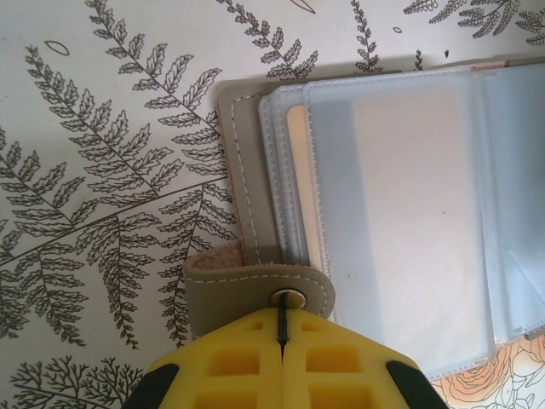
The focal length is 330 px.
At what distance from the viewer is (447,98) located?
10.1cm

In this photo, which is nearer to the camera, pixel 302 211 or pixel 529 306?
pixel 302 211

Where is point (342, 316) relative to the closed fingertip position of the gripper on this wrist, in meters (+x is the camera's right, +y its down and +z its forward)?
(0.017, -0.003, 0.001)

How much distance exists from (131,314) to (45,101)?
0.057 meters

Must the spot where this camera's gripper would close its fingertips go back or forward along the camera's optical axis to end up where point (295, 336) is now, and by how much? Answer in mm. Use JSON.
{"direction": "back", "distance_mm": 20}

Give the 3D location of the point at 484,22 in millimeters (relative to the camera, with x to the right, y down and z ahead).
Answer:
(74, -65, 116)

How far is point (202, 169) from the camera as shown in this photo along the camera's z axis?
0.090 m

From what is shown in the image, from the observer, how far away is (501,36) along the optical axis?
119mm

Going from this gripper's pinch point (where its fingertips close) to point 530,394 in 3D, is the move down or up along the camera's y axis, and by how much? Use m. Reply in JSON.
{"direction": "down", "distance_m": 0.042}

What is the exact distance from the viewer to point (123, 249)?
0.085 metres

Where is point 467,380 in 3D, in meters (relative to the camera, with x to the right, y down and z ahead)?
(0.072, 0.066, 0.123)

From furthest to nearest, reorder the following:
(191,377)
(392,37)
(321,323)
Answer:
(392,37) → (321,323) → (191,377)

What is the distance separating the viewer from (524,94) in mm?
115

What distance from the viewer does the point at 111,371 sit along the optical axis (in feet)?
0.283

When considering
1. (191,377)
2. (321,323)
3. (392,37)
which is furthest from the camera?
(392,37)

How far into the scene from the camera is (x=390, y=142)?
0.313 feet

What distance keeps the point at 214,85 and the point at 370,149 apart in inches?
1.83

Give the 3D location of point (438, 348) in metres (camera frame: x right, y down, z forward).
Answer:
(0.052, 0.046, 0.104)

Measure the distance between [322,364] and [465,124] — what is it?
0.277 feet

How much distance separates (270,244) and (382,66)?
0.067 metres

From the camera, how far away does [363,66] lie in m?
0.103

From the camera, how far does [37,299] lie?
0.080m

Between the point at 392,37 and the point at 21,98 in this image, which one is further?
the point at 392,37

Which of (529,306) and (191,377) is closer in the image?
(191,377)

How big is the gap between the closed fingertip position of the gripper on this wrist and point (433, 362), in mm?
52

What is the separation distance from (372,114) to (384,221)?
1.20 inches

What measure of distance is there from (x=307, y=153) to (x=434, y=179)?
0.139 ft
